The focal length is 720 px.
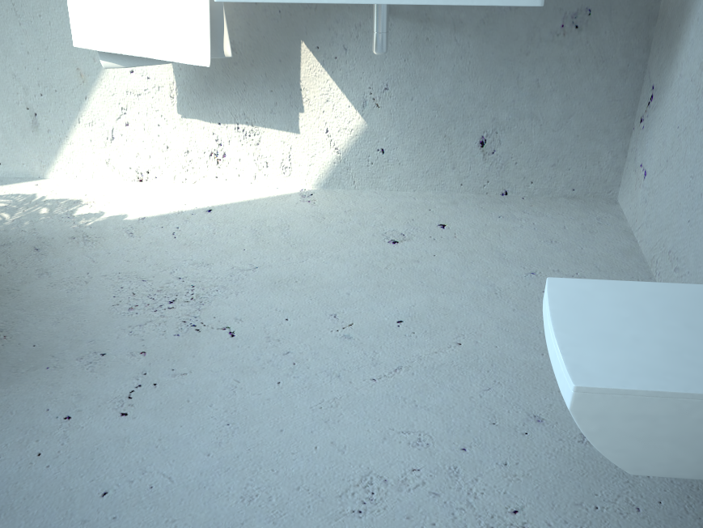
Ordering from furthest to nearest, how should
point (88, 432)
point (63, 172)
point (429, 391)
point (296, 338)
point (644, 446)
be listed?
point (63, 172), point (296, 338), point (429, 391), point (88, 432), point (644, 446)

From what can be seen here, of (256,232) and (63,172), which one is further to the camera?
(63,172)

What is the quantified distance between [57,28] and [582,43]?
1.60 meters

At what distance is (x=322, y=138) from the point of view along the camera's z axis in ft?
7.76

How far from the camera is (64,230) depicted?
2.22 metres

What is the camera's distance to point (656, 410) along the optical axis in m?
1.02

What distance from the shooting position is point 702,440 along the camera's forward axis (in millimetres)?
1048

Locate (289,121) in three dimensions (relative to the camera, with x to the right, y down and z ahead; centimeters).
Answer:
(-20, -46, 235)

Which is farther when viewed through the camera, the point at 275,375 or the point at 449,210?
the point at 449,210

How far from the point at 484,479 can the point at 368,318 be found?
0.57 meters

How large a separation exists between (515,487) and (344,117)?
1358 millimetres

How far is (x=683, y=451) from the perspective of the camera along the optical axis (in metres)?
1.07

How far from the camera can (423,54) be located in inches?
86.4

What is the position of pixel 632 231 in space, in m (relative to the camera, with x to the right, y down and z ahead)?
(0.86, -0.10, 2.20)

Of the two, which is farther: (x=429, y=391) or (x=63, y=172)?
(x=63, y=172)

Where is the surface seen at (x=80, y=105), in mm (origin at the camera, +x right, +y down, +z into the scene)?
(-899, -524, 2387)

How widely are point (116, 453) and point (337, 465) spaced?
45 centimetres

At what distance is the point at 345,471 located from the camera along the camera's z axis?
1392mm

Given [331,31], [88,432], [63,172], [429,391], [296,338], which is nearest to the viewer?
[88,432]

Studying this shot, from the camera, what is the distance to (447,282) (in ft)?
6.44

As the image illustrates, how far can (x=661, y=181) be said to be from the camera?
197 cm

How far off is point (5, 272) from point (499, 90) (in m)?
1.55

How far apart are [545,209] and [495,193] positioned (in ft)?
0.59
